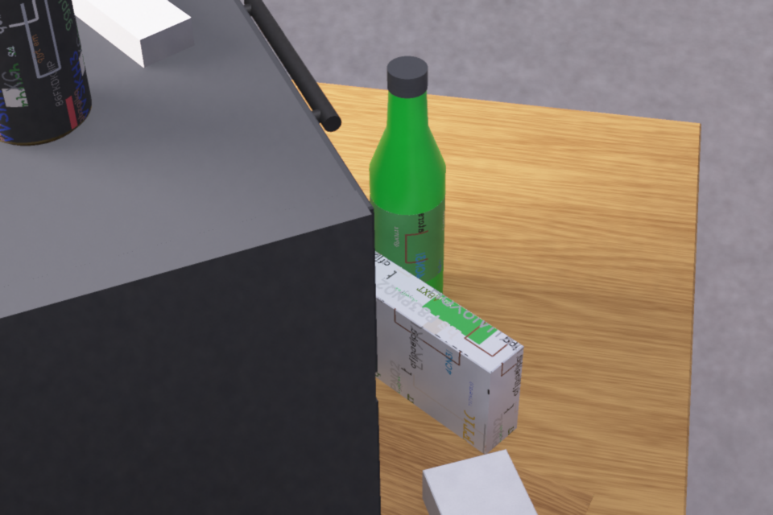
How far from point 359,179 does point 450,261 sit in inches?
5.52

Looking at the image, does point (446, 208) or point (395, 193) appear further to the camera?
point (446, 208)

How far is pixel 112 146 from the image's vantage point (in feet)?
1.971

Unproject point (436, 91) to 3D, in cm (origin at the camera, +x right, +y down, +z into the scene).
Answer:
(9.5, -31.3, 248.5)

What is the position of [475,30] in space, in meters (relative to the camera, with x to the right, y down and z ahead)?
(0.178, -0.453, 2.637)

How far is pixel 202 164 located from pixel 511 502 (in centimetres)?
42.4

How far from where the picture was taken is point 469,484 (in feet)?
3.044

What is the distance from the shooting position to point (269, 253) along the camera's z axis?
1.816 ft

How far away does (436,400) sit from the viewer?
0.999 m

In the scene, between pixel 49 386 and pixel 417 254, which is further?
pixel 417 254

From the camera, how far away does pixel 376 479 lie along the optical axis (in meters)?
0.684

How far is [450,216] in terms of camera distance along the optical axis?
119.4cm

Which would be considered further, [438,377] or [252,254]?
[438,377]

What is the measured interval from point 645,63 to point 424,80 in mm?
1672

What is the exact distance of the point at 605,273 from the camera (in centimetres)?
113.7

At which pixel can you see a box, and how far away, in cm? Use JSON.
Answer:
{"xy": [446, 358], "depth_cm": 95.9}

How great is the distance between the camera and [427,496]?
3.081ft

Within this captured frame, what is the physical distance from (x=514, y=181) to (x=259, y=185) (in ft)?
2.218
